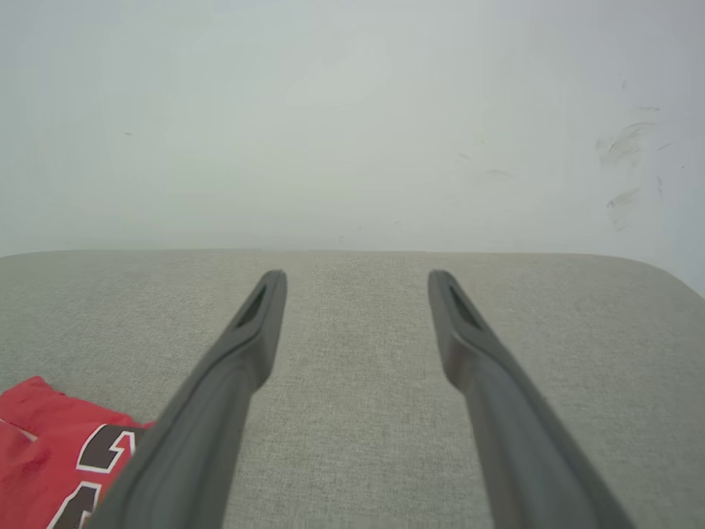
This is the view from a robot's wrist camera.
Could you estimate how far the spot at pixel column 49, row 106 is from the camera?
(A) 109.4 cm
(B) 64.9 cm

B

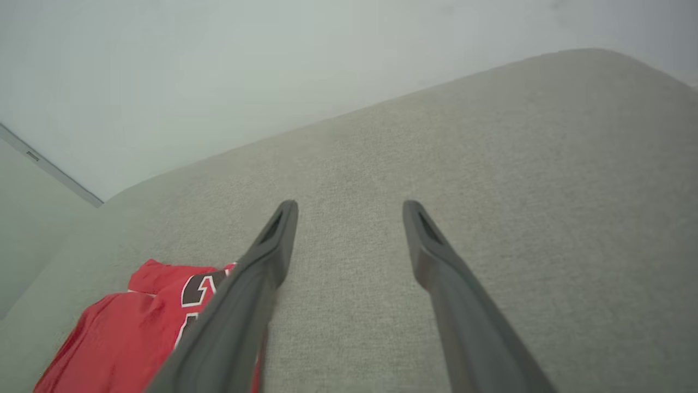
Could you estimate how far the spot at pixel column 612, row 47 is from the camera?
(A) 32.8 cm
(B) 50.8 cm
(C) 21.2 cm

B

